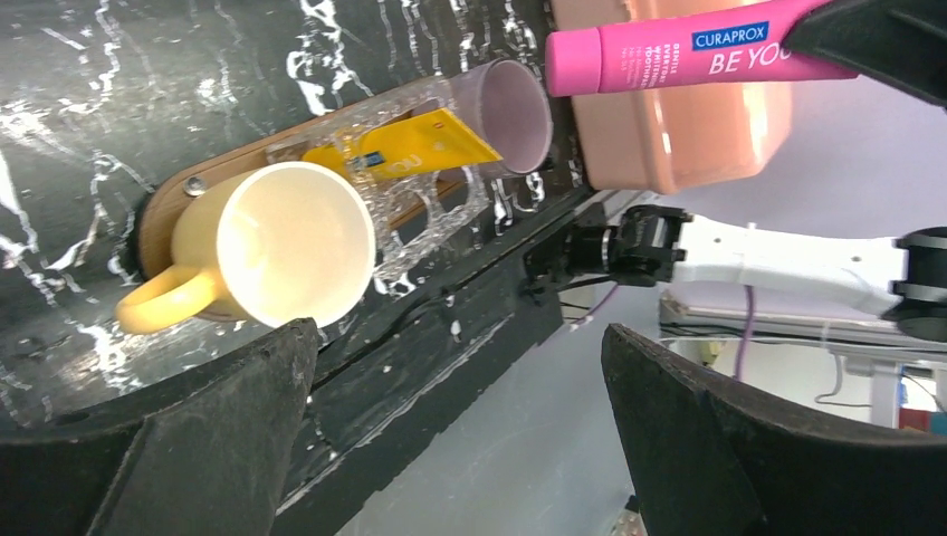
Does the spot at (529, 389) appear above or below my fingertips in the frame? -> In the frame, the spot at (529, 389) is below the fingertips.
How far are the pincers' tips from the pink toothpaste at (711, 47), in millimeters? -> The pink toothpaste at (711, 47) is 170 mm away.
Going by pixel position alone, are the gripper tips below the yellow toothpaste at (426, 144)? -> Yes.
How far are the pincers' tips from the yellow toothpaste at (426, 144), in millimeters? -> The yellow toothpaste at (426, 144) is 134 mm away.
